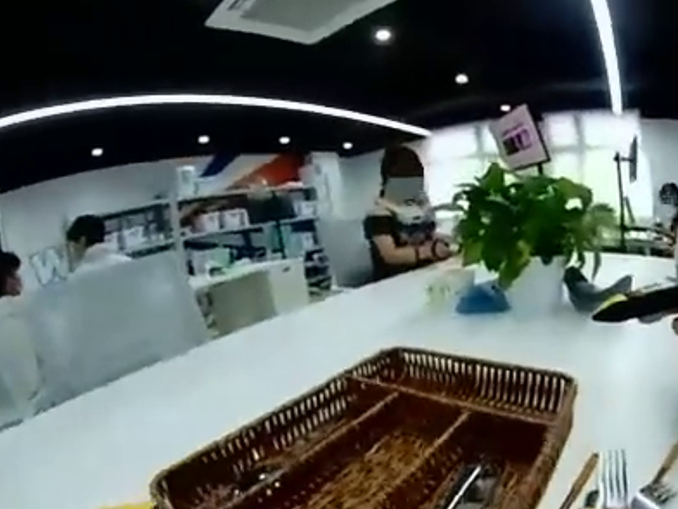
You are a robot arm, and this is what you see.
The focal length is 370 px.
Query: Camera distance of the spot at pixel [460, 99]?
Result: About 4.275 m.
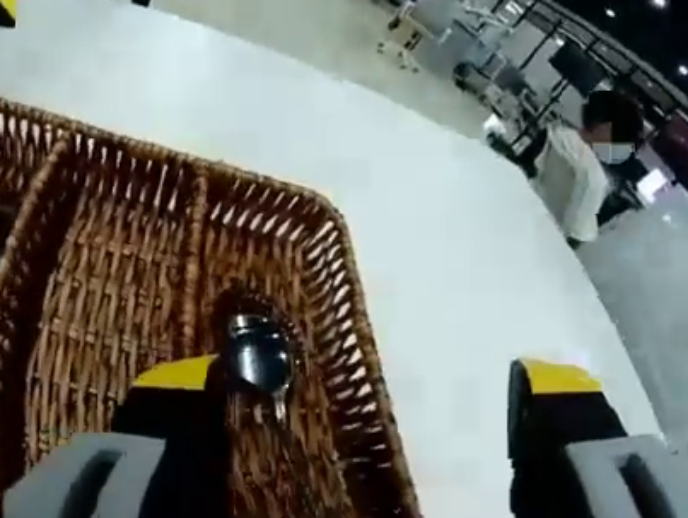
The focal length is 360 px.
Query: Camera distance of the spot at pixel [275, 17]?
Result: About 2.630 m.
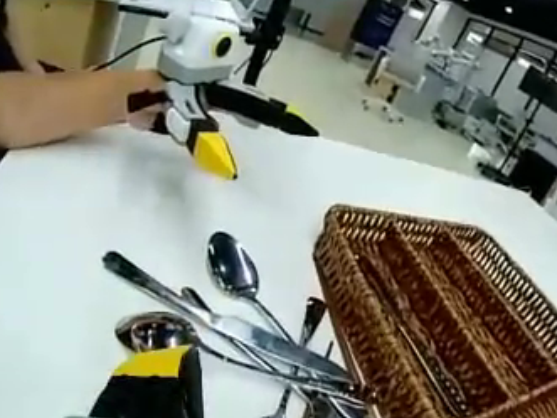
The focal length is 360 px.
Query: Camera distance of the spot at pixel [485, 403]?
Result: About 0.226 m.
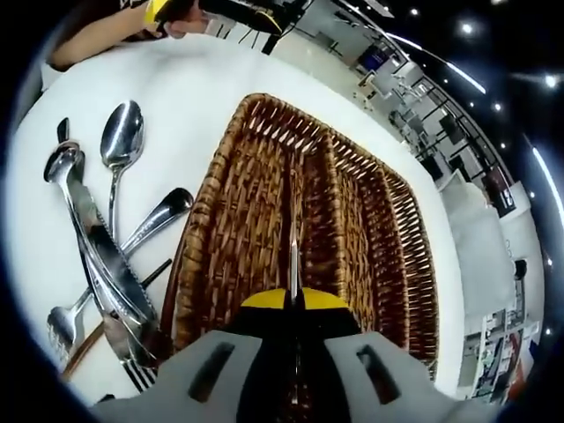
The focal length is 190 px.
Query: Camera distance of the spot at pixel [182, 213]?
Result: About 0.117 m.
